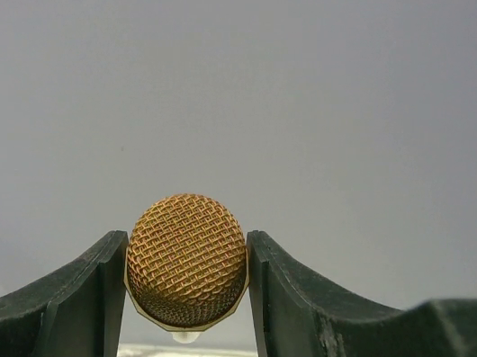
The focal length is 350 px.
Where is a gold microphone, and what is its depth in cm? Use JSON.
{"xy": [186, 261], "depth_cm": 14.1}
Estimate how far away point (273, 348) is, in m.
0.10
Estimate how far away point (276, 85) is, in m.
0.39
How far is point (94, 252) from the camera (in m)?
0.11
